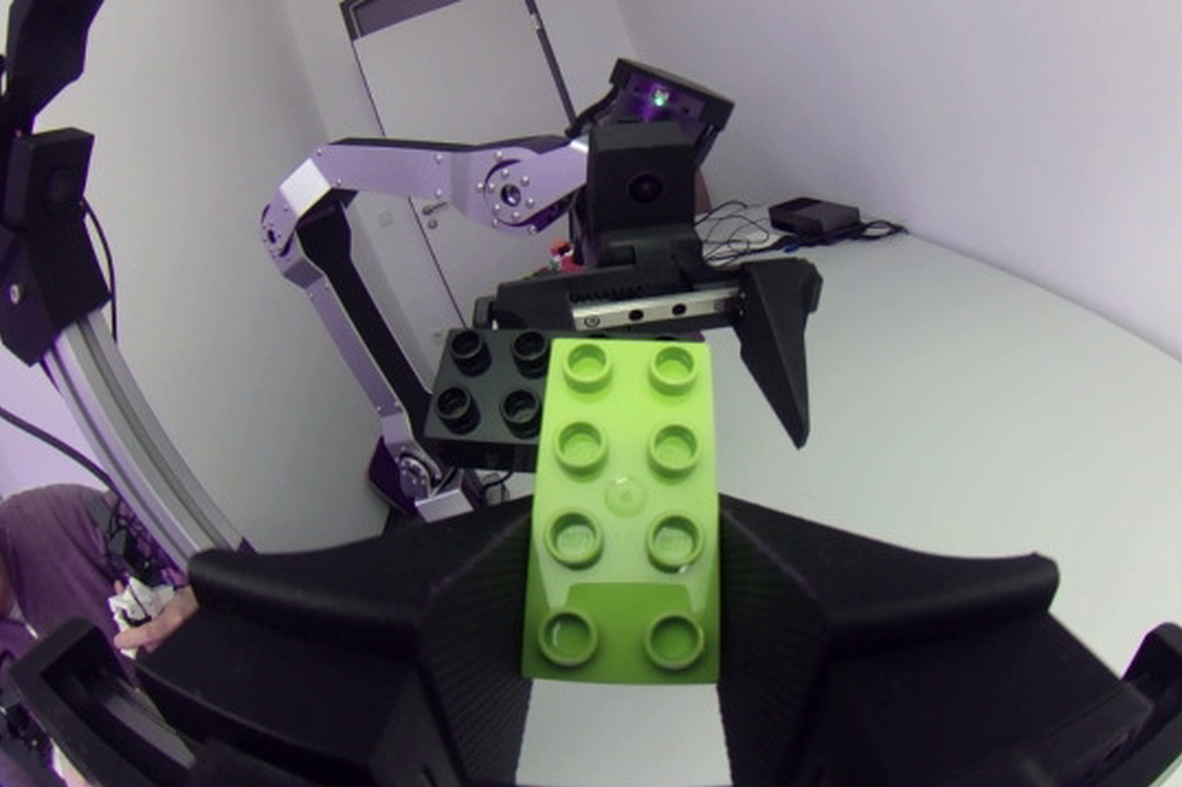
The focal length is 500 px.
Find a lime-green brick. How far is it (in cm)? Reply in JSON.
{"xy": [622, 552], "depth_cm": 8.6}
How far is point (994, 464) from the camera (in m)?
0.39
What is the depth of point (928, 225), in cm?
86.2
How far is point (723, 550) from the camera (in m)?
0.09
